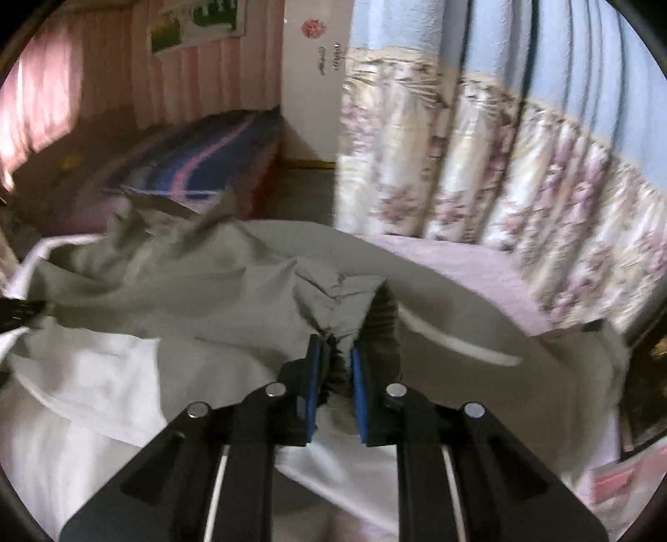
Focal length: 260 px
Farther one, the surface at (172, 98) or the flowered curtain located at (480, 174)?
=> the surface at (172, 98)
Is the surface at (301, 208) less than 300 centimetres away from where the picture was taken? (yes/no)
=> yes
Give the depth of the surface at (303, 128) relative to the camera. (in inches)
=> approx. 81.8 inches
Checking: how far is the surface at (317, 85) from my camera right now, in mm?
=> approx. 1793 millimetres
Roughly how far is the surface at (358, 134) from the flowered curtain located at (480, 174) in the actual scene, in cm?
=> approx. 16.6 centimetres
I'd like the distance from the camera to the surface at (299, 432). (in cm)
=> approx. 6.2 centimetres
